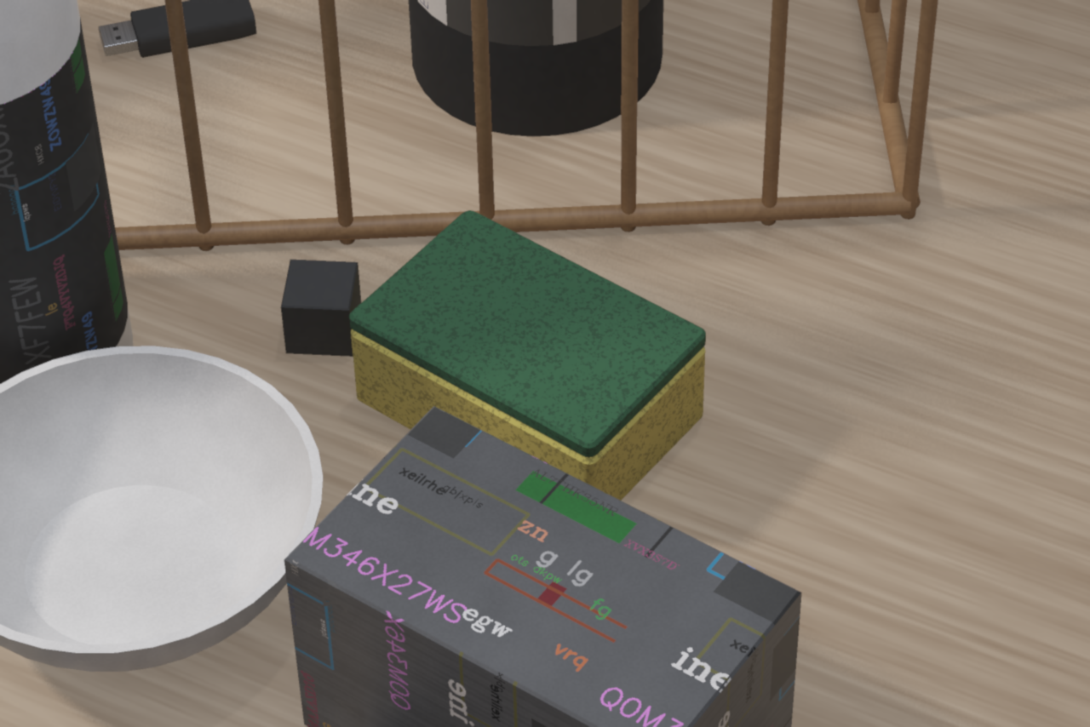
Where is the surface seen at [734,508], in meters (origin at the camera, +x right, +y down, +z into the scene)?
(0.057, 0.044, 0.874)

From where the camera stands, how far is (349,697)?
2.604ft

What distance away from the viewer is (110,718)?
82.3 centimetres

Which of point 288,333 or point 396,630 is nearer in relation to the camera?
point 396,630

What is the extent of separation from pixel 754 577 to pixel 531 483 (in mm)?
67

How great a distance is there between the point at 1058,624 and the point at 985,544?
0.035 metres

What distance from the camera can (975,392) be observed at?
90.6 centimetres

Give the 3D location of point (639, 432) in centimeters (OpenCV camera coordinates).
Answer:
(2.8, 2.1, 86.3)

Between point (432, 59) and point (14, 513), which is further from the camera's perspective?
point (432, 59)

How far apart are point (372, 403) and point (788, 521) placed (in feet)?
0.439

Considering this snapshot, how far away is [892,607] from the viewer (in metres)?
0.847

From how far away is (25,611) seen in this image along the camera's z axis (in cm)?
84.3

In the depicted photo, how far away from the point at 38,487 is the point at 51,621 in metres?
0.048

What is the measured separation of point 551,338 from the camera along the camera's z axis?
871 mm

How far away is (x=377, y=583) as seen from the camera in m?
0.761

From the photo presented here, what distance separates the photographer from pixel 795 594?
2.481 ft

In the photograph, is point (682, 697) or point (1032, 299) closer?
point (682, 697)
